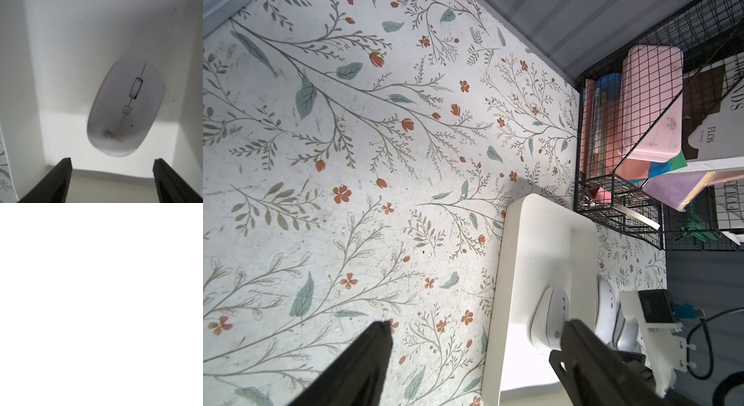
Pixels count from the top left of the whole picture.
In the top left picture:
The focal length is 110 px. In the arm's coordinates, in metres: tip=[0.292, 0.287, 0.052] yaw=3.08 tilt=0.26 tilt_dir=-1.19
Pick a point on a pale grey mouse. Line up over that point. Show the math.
Pale grey mouse: pixel (126, 108)
Spot straight below the gripper: (117, 155)
Offset right in the image: about 0.007 m
Offset up in the image: about 0.042 m
Image right, in the arm's axes = (cos(yaw), sin(yaw)) = (cos(3.08), sin(3.08)) = (-0.998, 0.062)
Image up, in the arm's axes = (-sin(yaw), cos(yaw)) = (-0.062, -0.998)
Move = offset right * image right + offset up * image up = 0.007 * (-0.998, 0.062) + 0.042 * (-0.062, -0.998) = (-0.010, -0.041) m
Goal = tip + move = (0.292, 0.287) + (-0.010, -0.041) = (0.282, 0.246) m
Distance to move = sqrt((-0.010)^2 + (-0.041)^2) = 0.042 m
Lined up before moving (within 0.02 m)? 0.042 >= 0.02, so no
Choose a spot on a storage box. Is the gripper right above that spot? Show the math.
Storage box: pixel (8, 88)
Spot straight below the gripper: (117, 155)
Offset right in the image: about -0.104 m
Offset up in the image: about 0.057 m
Image right, in the arm's axes = (cos(yaw), sin(yaw)) = (cos(3.08), sin(3.08)) = (-0.998, 0.062)
Image up, in the arm's axes = (-sin(yaw), cos(yaw)) = (-0.062, -0.998)
Move = offset right * image right + offset up * image up = -0.104 * (-0.998, 0.062) + 0.057 * (-0.062, -0.998) = (0.100, -0.063) m
Goal = tip + move = (0.292, 0.287) + (0.100, -0.063) = (0.392, 0.224) m
Distance to move = sqrt(0.100^2 + (-0.063)^2) = 0.118 m
Lined up (within 0.02 m)? 0.118 >= 0.02, so no
